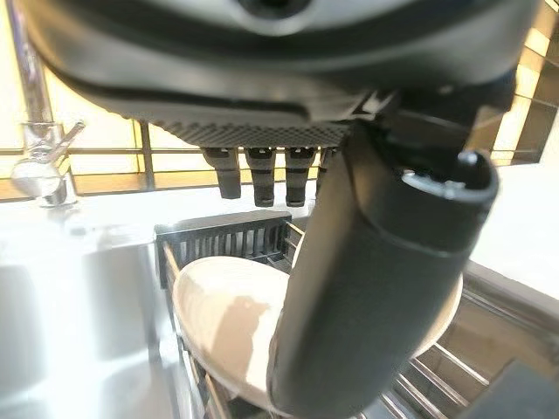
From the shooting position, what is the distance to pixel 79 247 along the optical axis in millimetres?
338

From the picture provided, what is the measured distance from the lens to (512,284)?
0.890 feet

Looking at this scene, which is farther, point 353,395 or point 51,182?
point 51,182

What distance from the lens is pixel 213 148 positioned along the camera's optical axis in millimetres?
121

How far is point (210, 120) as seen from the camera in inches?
2.46

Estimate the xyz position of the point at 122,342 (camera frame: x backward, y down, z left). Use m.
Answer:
(-0.407, 0.186, 0.258)

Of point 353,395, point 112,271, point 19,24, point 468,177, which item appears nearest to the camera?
point 468,177

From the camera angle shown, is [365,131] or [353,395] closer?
[365,131]

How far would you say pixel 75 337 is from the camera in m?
0.377

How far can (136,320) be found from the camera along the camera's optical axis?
40.2cm

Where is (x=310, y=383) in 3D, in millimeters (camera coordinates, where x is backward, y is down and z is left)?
(-75, 46, -5)

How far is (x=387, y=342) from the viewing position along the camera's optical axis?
2.58 inches

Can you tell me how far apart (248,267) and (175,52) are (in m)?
0.305

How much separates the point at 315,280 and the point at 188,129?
0.051 metres

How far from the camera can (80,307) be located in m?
0.365

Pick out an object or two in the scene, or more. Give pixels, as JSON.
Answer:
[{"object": "plate", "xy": [228, 324]}]

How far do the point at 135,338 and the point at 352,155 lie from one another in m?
0.478

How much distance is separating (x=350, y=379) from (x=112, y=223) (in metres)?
0.378
